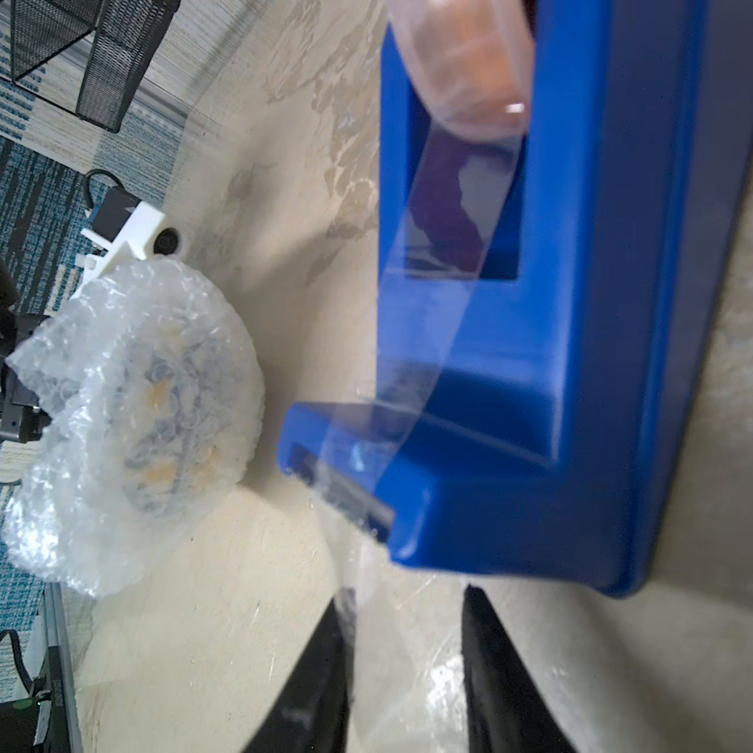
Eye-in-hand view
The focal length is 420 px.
> does the gripper need to shift right to line up with the tape dispenser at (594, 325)
Answer yes or no.
Yes
> does the gripper need to shift right to line up with the bowl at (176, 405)
Answer yes or no.
No
> In gripper-forward terms, how far away is the bowl from the tips? I need it in centimetres. A rough figure will do.
9 centimetres
